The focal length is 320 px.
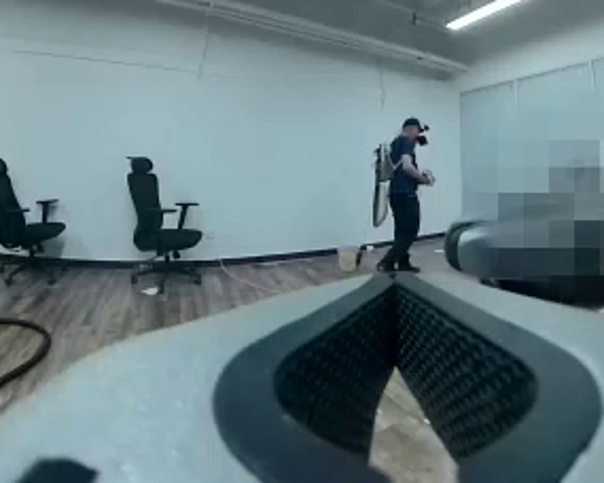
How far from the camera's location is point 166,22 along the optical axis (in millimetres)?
3052

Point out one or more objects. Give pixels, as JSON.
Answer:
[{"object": "hose", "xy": [18, 371]}]

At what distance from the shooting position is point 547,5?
2.607 metres

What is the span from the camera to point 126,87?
311.8 centimetres

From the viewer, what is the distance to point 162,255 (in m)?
3.306

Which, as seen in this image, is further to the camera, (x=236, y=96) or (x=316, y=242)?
(x=316, y=242)

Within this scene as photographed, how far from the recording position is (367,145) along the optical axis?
162.83 inches

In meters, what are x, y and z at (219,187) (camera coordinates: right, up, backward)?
(-0.929, 0.567, -3.654)

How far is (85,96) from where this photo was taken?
301.2cm

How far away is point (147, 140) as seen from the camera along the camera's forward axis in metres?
3.308

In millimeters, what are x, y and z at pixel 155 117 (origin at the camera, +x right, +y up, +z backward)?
(-1623, 1218, -3283)

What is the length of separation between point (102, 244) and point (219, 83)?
213.3 cm

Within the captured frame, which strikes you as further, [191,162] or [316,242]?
[316,242]

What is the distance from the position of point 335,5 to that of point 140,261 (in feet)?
12.459

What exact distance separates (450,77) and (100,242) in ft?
17.635

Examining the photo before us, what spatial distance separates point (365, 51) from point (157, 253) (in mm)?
3554

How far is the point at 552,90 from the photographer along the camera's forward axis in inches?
115.48
